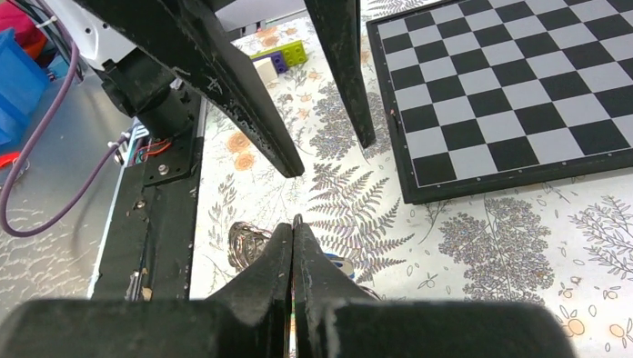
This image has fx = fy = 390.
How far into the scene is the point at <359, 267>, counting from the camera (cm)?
36.7 centimeters
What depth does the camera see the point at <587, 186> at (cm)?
35.6 centimeters
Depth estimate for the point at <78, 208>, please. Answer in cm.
52.4 centimeters
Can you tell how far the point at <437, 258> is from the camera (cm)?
35.3 centimeters
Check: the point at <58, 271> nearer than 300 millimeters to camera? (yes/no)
No
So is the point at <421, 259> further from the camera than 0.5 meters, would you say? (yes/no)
No
